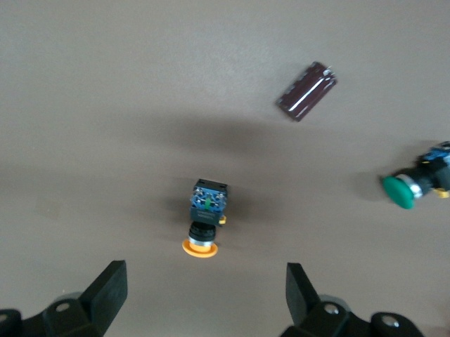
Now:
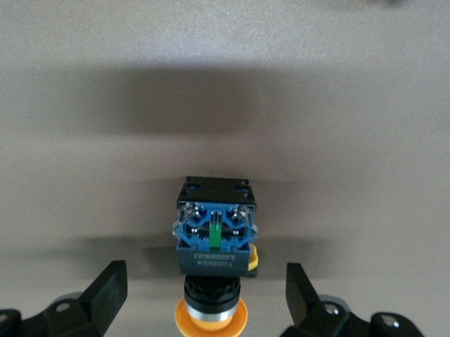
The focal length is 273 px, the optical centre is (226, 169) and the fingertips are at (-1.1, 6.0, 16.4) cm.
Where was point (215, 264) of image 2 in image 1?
[205, 217]
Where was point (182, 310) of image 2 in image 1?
[186, 241]
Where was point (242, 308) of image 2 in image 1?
[215, 245]
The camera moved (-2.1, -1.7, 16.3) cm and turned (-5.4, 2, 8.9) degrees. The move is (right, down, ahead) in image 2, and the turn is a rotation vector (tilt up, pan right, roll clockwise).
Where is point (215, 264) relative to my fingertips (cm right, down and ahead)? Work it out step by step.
In image 1: (205, 217)
Lens distortion: small
Corrected for the turn = (205, 217) rotated by (5.4, -2, -8.9) degrees = (201, 194)
Disparity in y = 194 − 264 = -70 px
Pixels from centre = 194 − 169 = 25 px
Depth = (focal length × move down − pixels from centre × move ahead) ÷ disparity = (273 × (-1.7) − 25 × 16.3) ÷ (-70) = (-464.1 − 407.5) ÷ (-70) = -871.6 ÷ (-70) = 12.5 cm
Right of the camera = (x − centre x) × depth ÷ focal length = (215 − 226) × 12.5 ÷ 273 = -0.5 cm
Down from the camera = (y − centre y) × depth ÷ focal length = (264 − 169) × 12.5 ÷ 273 = 4.3 cm
Offset = (right, down, depth) − fingertips = (-0.5, 4.3, 12.5) − (-1.1, 6.0, 16.4) = (0.6, -1.7, -3.9) cm
Is that point where the fingertips would close? no
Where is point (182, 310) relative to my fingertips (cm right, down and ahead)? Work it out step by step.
In image 1: (186, 241)
Lens distortion: small
Corrected for the turn = (186, 241) rotated by (5.4, -2, -8.9) degrees = (187, 220)
Disparity in y = 220 − 310 = -90 px
Pixels from centre = 220 − 169 = 51 px
Depth = (focal length × move down − pixels from centre × move ahead) ÷ disparity = (273 × (-1.7) − 51 × 16.3) ÷ (-90) = (-464.1 − 831.3) ÷ (-90) = -1295.4 ÷ (-90) = 14.4 cm
Right of the camera = (x − centre x) × depth ÷ focal length = (182 − 226) × 14.4 ÷ 273 = -2.3 cm
Down from the camera = (y − centre y) × depth ÷ focal length = (310 − 169) × 14.4 ÷ 273 = 7.4 cm
Offset = (right, down, depth) − fingertips = (-2.3, 7.4, 14.4) − (-1.1, 6.0, 16.4) = (-1.2, 1.4, -2.0) cm
Is that point where the fingertips would close? maybe
